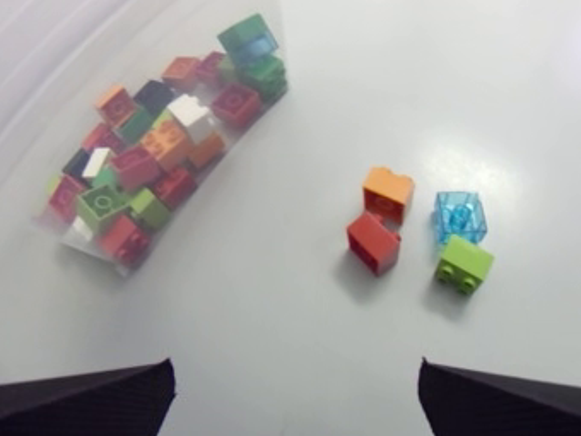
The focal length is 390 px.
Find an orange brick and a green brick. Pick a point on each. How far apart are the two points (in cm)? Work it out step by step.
Orange brick: at (388, 188), depth ≈ 24.9 cm
Green brick: at (103, 200), depth ≈ 23.2 cm
Gap across the image ≈ 19.0 cm
Depth gap = 24.9 - 23.2 = 1.7 cm
Total distance = √(gap across the image² + depth gap²) = √(19.0² + 1.7²) = 19.1 cm
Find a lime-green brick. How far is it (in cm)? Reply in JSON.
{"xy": [465, 265], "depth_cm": 22.3}
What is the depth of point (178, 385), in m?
0.267
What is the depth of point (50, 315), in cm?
31.0
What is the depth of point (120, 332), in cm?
28.9
